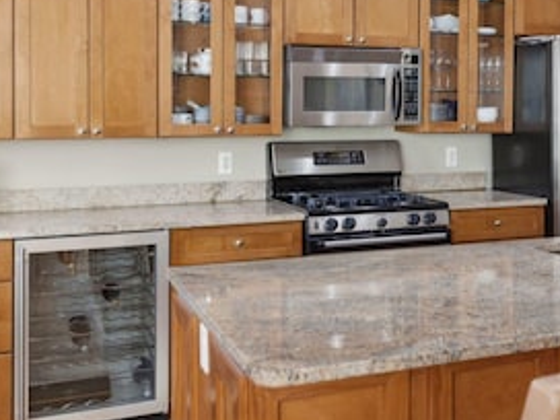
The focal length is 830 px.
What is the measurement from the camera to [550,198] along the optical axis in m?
4.36

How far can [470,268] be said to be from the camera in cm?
248

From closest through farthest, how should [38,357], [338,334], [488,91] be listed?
[338,334], [38,357], [488,91]

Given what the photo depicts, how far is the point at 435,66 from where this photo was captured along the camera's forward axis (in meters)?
4.54

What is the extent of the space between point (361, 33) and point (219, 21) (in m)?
0.77

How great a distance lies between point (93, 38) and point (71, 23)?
0.38ft

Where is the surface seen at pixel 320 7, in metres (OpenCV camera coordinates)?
(0.21, -1.06, 4.24)

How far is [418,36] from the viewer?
4.43 metres

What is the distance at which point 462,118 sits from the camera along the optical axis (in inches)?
180

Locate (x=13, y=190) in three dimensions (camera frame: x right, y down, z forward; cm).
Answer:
(-125, -10, 412)

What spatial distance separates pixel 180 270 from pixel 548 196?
2.52 m

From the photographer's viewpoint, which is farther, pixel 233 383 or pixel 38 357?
pixel 38 357

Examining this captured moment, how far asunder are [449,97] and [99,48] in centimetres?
191

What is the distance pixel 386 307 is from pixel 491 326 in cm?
29

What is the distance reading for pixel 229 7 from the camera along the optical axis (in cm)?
409

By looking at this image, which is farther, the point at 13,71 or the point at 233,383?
the point at 13,71

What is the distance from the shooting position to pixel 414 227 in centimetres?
410

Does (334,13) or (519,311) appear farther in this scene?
(334,13)

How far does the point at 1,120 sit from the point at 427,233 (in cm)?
206

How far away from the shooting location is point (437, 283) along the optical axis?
229 centimetres

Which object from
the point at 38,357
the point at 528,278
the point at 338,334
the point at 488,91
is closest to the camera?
the point at 338,334

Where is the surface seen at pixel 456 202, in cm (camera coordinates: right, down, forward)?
(94, -4, 436)

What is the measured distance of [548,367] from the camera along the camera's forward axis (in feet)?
6.71
